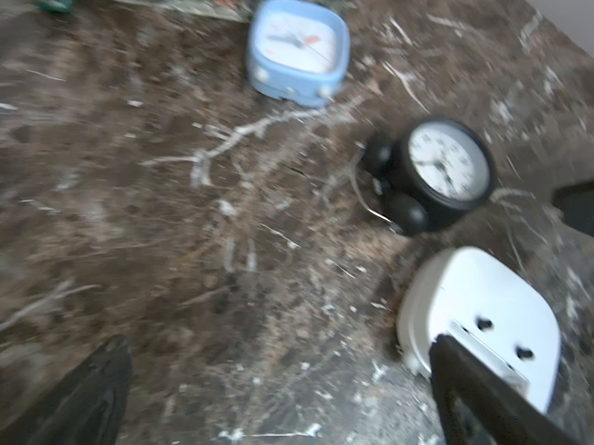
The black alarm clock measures 10 cm across.
